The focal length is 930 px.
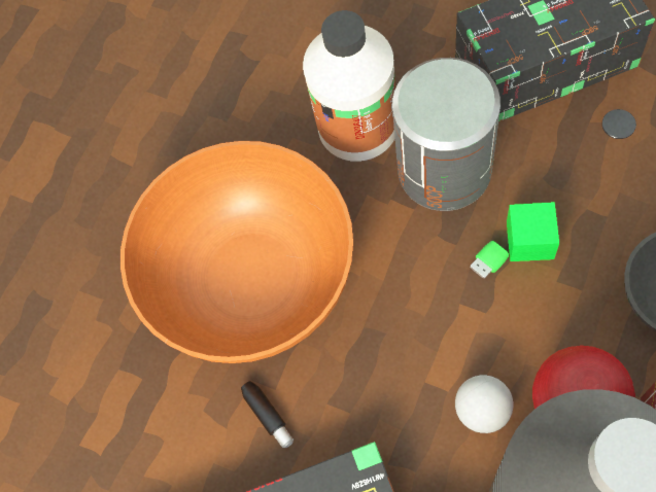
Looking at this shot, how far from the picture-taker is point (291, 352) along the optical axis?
69.9 centimetres

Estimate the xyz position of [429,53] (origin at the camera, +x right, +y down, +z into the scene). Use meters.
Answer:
(0.086, -0.163, 0.783)

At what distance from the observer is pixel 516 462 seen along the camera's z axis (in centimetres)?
41.7

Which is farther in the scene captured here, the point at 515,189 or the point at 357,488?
the point at 515,189

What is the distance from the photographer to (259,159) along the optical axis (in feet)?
2.33

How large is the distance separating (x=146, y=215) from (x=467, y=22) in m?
0.29

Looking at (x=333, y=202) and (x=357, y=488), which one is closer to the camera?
(x=357, y=488)

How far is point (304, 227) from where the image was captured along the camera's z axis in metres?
0.72

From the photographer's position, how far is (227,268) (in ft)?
2.38

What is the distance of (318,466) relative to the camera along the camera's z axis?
626 mm

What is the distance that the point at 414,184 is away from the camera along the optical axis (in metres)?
0.70

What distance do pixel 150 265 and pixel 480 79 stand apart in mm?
280

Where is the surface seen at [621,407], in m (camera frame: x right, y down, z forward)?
(0.128, 0.070, 0.408)

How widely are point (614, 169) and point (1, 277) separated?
0.50 metres

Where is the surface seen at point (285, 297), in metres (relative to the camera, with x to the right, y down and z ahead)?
(-0.032, 0.040, 0.711)

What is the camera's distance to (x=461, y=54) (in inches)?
29.51

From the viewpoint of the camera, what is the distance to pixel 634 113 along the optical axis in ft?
2.43

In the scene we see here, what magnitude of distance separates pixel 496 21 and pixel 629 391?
293mm

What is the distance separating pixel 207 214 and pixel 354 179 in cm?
12.1

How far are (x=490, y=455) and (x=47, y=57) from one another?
0.51 meters
